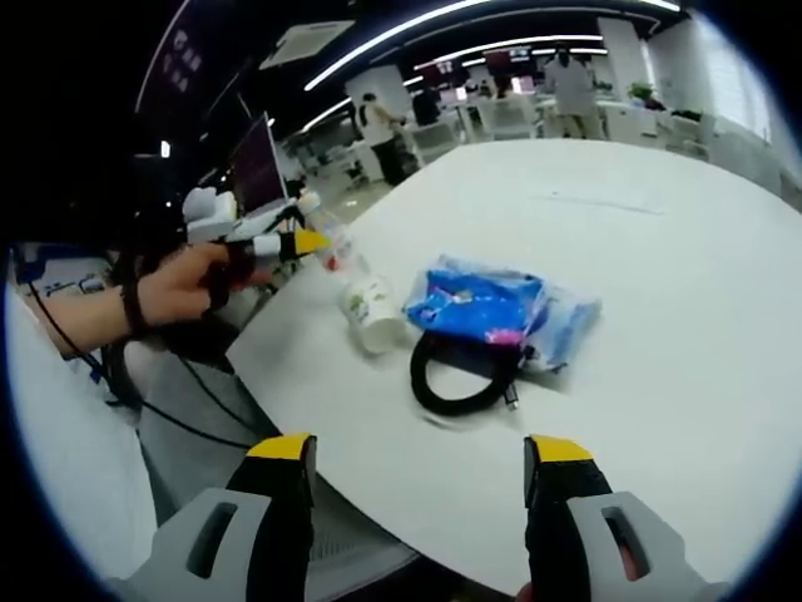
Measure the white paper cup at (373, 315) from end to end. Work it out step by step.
Physical size ≈ 9.2 cm
Edges: (357, 282), (391, 349)
Apparent size = sqrt((391 - 357)^2 + (349 - 282)^2) = 75 px
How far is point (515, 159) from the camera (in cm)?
67.2
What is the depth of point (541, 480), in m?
0.068
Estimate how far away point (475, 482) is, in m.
0.184
